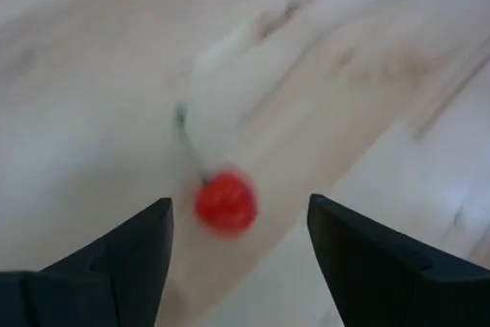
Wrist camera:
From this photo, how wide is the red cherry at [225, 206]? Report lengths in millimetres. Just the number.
24
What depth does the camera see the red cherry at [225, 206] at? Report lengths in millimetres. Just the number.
113
